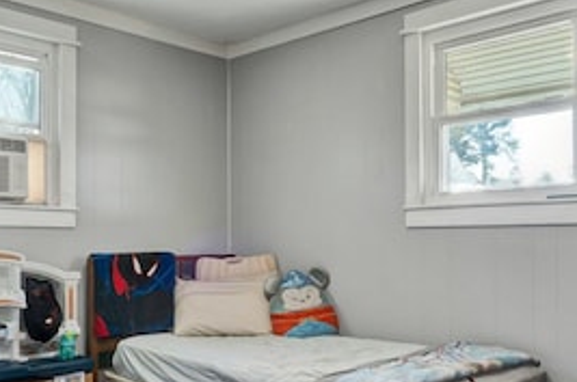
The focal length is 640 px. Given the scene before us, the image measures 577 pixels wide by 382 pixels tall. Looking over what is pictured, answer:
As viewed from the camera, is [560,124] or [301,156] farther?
[301,156]

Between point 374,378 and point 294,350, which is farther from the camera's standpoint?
point 294,350

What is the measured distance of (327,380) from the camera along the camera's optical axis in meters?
2.50

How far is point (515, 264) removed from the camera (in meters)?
3.20

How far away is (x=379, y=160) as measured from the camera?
3.84m

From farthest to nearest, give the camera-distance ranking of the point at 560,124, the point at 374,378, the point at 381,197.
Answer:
the point at 381,197
the point at 560,124
the point at 374,378

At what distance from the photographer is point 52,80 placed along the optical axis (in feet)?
12.6

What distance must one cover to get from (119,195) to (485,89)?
2274mm

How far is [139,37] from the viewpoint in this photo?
4274 mm

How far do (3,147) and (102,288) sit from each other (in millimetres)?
977

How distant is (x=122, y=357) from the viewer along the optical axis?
3575 mm

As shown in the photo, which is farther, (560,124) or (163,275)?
(163,275)

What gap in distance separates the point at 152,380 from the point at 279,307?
3.05ft

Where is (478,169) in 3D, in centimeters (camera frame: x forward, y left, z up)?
(346, -101, 10)

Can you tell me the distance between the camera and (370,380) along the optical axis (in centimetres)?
239

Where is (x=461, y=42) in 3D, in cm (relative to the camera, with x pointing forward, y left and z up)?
(355, -93, 79)

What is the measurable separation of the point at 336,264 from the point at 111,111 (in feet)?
5.65

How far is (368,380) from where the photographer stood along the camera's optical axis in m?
2.40

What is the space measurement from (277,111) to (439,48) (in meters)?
1.24

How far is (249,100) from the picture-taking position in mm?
4652

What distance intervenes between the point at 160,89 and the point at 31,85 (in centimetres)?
88

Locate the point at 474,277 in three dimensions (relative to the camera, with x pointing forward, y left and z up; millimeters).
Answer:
(3349, -966, -460)

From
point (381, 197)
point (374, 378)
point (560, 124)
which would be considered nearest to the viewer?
point (374, 378)
